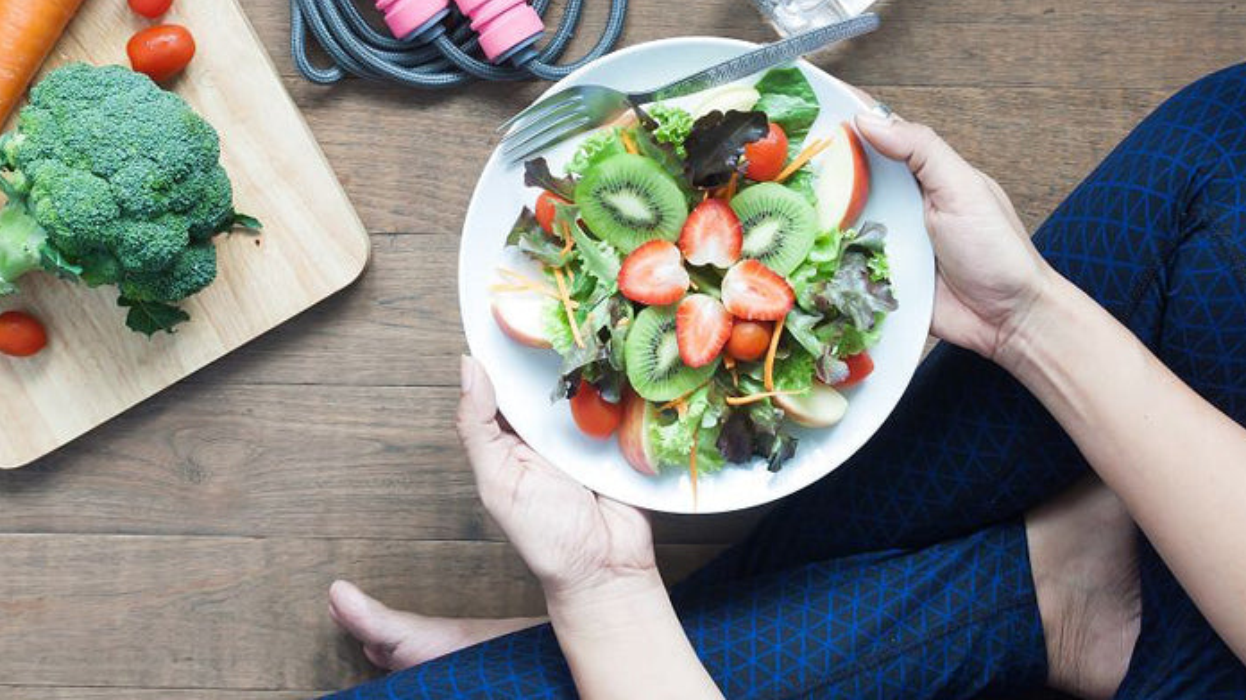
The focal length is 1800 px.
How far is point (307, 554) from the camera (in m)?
1.033
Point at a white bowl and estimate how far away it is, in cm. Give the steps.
Location: (543, 364)
Edges: (468, 332), (933, 289)
Apparent size = sqrt((933 - 468)**2 + (332 - 289)**2) = 467 px
Actual size ~ 23.5 cm
Distance from the camera = focal length * actual size / apparent size = 1800 * 23.5 / 467 = 90.6 cm
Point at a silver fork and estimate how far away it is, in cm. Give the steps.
Location: (611, 101)
Edges: (503, 140), (876, 22)
Apparent size = sqrt((876 - 503)**2 + (140 - 22)**2) = 391 px
Actual size ~ 19.5 cm
Distance from the camera = focal length * actual size / apparent size = 1800 * 19.5 / 391 = 89.8 cm
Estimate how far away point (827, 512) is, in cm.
96.4
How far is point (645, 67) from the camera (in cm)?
90.8
